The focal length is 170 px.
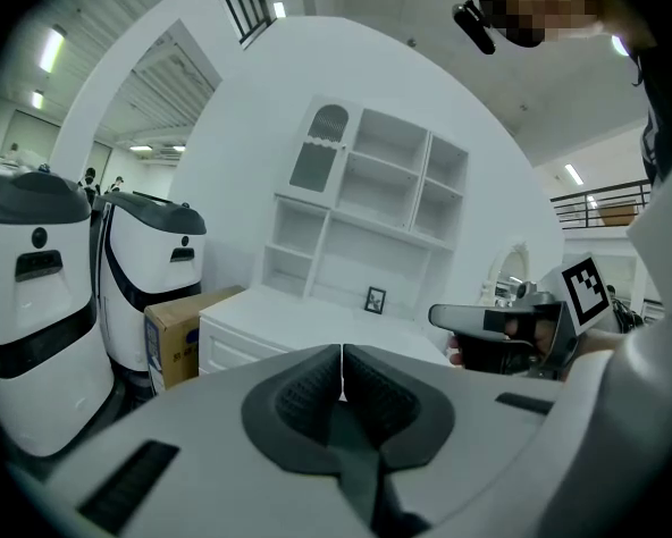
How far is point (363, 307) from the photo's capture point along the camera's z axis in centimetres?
112.6

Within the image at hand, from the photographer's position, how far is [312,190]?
2.634 feet

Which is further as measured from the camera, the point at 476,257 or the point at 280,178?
the point at 476,257

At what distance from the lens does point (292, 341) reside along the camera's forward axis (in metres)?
0.54

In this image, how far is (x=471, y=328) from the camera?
133 mm

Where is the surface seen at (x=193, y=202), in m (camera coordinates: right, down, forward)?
(-1.129, -0.509, 1.083)

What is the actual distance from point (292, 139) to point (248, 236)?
0.76 meters

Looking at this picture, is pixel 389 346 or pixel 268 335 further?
pixel 389 346

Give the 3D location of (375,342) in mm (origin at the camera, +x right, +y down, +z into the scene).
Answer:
(167, 319, 704)

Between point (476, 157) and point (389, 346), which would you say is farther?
point (476, 157)

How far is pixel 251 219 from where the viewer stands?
1090mm

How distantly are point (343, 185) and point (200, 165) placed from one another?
3.908 ft

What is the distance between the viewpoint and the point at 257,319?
23.76 inches

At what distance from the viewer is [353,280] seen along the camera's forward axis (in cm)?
112.2

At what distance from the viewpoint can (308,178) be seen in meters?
0.80

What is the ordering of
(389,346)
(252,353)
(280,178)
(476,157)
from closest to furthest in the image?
(252,353) < (389,346) < (280,178) < (476,157)

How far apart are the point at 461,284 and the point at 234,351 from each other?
143.9 centimetres

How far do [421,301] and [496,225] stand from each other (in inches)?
36.92

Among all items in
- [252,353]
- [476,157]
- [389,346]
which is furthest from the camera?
[476,157]

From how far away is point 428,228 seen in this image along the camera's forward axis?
1.06 metres

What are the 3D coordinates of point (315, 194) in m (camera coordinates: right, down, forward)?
(-0.106, -0.368, 0.805)

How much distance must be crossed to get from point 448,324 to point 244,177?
1386 mm

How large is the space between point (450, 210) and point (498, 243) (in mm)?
662
